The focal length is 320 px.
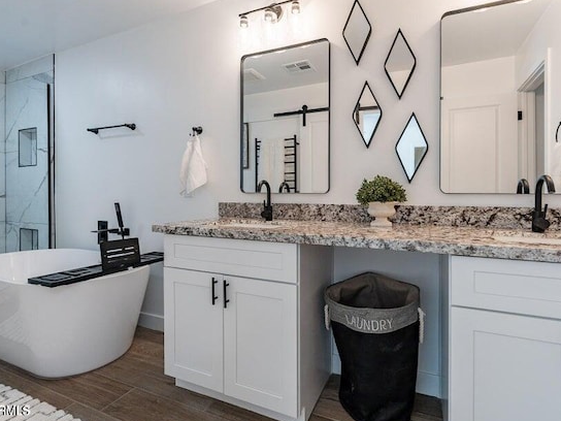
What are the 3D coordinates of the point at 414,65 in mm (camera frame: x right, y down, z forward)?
(692, -749, 1657)

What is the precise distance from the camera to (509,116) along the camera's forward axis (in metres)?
1.48

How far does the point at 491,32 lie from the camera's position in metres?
1.51

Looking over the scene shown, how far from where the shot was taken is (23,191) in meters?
3.25

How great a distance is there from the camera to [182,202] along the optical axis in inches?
94.0

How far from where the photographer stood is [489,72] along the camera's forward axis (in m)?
1.51

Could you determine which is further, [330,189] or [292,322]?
[330,189]

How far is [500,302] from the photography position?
3.38 ft

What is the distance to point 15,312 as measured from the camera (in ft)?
5.79

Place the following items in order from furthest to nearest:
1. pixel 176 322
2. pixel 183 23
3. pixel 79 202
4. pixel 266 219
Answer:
pixel 79 202, pixel 183 23, pixel 266 219, pixel 176 322

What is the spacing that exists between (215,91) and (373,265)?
155 cm

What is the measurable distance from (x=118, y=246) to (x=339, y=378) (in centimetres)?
153

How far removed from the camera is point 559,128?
141 centimetres

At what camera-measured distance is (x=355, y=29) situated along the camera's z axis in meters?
1.78

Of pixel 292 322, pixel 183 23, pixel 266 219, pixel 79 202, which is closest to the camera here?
pixel 292 322

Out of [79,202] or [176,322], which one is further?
[79,202]

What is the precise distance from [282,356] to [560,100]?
5.44ft

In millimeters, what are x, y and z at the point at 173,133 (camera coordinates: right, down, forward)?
(-787, -569, 2408)

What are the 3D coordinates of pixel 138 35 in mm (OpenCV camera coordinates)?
(-1103, -1364, 2544)

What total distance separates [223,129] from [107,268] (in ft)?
3.70

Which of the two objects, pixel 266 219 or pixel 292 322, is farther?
pixel 266 219

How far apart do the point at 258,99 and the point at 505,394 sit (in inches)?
73.9

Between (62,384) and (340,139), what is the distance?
205 cm
